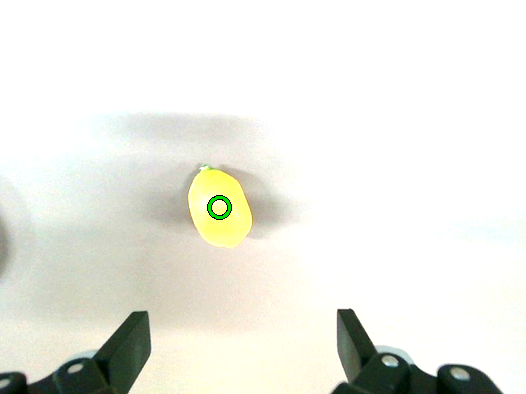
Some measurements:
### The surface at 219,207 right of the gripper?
nope

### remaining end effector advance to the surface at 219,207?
approximately 16.7 centimeters

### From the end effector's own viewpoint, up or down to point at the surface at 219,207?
up

